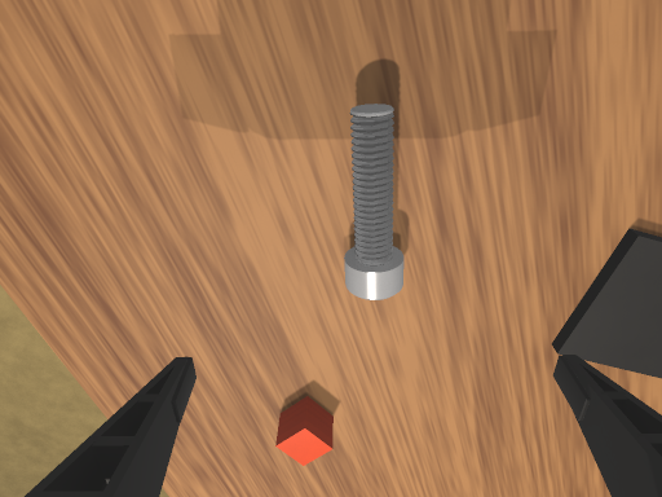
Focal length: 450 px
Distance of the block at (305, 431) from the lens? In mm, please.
Approx. 287 millimetres

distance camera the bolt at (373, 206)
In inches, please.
Approx. 8.4 inches

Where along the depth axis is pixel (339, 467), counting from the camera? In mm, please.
Approx. 345 millimetres

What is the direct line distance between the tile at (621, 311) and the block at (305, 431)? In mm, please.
Approx. 200 millimetres

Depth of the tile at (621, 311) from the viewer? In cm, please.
Approx. 25.9 centimetres

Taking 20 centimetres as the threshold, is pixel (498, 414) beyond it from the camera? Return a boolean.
True

